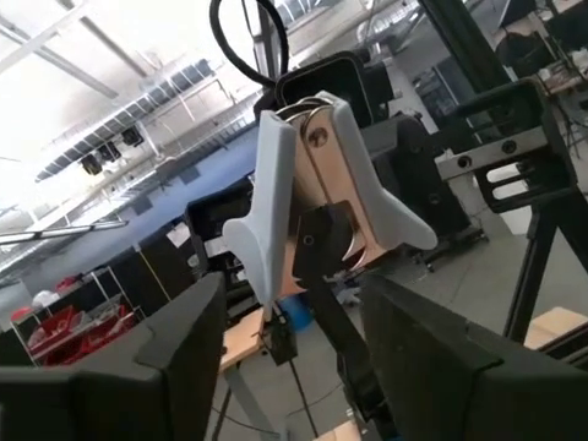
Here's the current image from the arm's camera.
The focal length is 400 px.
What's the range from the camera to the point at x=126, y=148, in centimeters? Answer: The camera is 474.4 cm from the point at x=126, y=148.
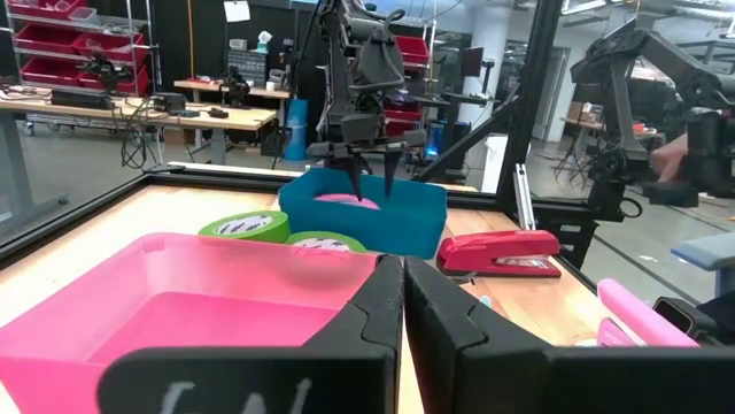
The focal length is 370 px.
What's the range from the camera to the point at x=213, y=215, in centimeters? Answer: The camera is 61.9 cm from the point at x=213, y=215.
